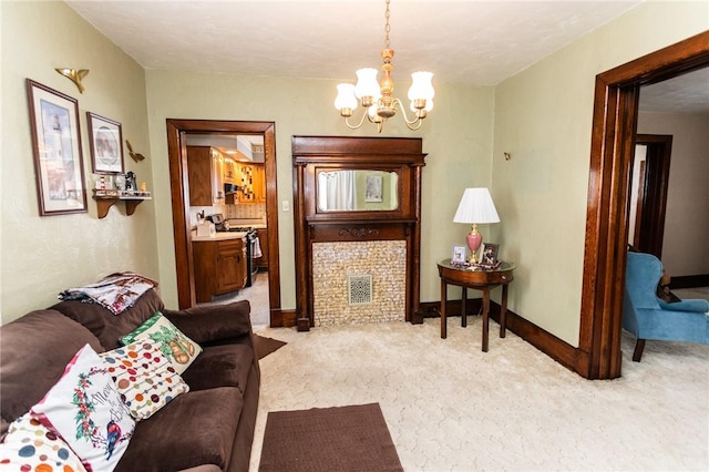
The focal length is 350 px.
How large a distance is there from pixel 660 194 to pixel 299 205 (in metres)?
5.06

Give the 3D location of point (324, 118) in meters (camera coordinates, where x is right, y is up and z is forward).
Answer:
(-0.31, 1.21, 3.59)

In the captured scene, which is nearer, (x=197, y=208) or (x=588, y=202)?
(x=588, y=202)

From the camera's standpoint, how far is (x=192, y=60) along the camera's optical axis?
305 centimetres

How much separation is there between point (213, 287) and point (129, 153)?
2208mm

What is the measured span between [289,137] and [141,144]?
1.34 metres

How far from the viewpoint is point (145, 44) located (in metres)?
2.73

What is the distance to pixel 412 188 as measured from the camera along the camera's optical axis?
376 centimetres

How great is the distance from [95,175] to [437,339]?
3090 mm

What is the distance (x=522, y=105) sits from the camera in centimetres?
337

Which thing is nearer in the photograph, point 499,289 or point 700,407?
point 700,407

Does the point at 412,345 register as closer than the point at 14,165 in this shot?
No

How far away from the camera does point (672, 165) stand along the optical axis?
4.93 metres

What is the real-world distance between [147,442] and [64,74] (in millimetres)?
2089

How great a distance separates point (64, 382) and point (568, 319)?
3.21 metres

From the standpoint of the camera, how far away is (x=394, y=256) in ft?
12.6

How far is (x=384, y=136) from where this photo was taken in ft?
12.1

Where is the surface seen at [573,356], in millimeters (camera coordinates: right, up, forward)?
(1732, -951, 2770)

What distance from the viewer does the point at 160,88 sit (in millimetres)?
3307

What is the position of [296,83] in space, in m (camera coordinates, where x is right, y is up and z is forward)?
(-0.58, 1.53, 3.51)

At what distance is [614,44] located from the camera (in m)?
2.37

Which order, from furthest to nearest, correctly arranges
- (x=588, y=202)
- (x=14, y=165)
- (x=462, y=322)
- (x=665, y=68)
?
(x=462, y=322) > (x=588, y=202) > (x=665, y=68) > (x=14, y=165)

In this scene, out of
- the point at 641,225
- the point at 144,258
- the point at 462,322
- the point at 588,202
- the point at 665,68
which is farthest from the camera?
the point at 641,225
